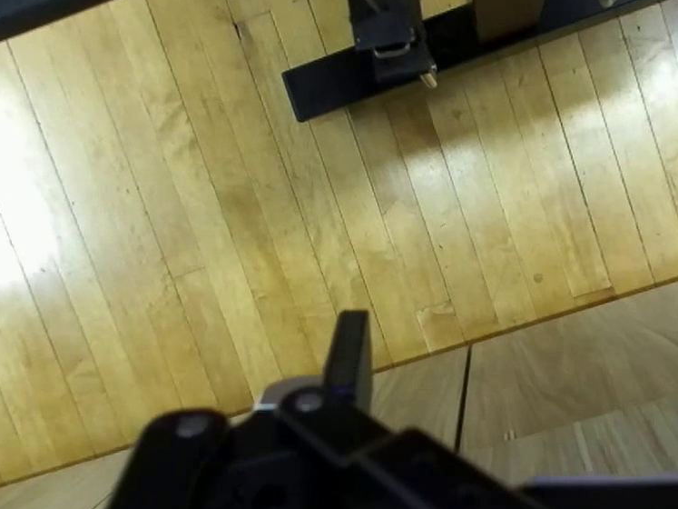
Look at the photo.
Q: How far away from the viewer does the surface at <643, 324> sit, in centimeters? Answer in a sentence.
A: In camera coordinates, the surface at <643, 324> has a depth of 69.6 centimeters.
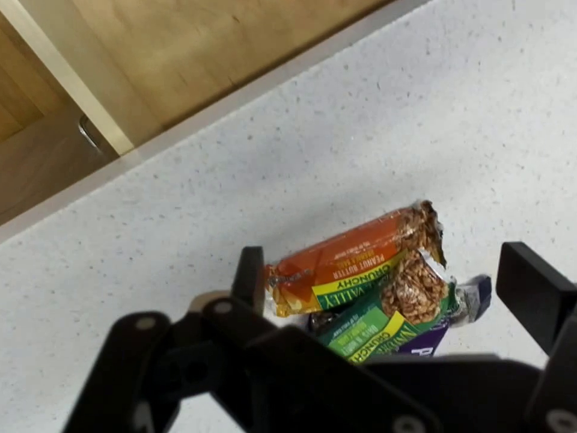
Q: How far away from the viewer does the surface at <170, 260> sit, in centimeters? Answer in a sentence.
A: In camera coordinates, the surface at <170, 260> has a depth of 28.5 centimeters.
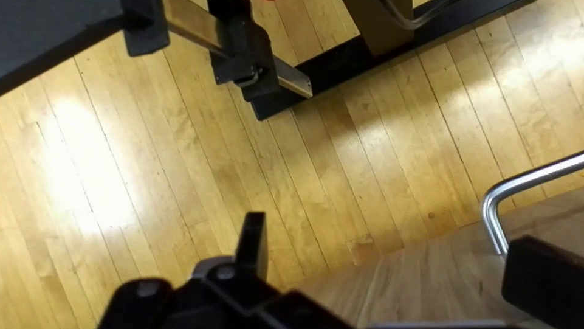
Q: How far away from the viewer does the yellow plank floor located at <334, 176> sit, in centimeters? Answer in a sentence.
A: In camera coordinates, the yellow plank floor located at <334, 176> has a depth of 96.0 centimeters.
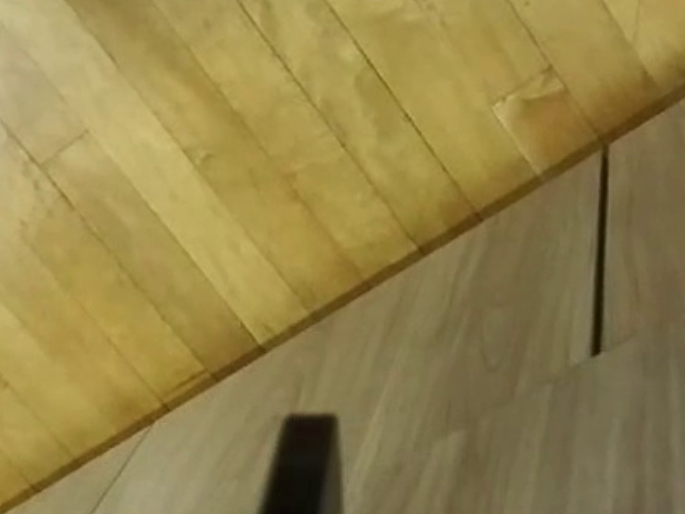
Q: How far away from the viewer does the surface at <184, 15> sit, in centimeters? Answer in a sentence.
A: In camera coordinates, the surface at <184, 15> has a depth of 96.3 centimeters.
